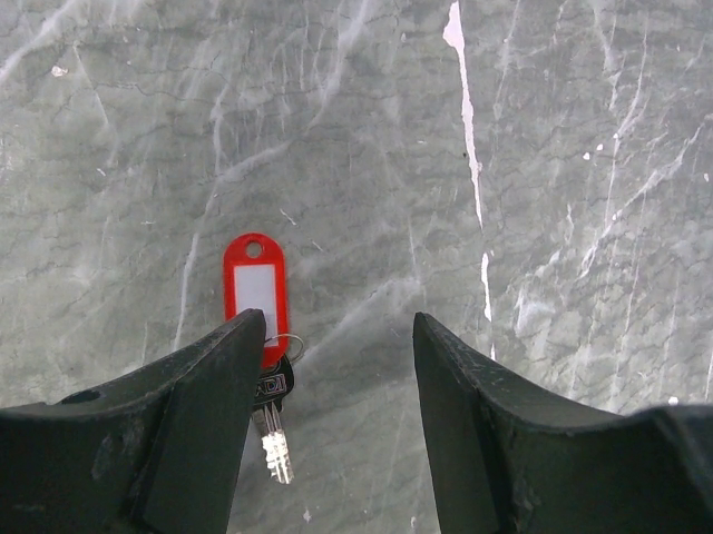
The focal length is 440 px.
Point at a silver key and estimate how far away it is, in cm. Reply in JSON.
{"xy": [265, 417], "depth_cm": 16.1}
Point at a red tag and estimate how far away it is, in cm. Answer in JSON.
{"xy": [253, 260], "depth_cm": 15.8}
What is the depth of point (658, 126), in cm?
23.7
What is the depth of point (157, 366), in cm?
9.4
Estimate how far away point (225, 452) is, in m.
0.108
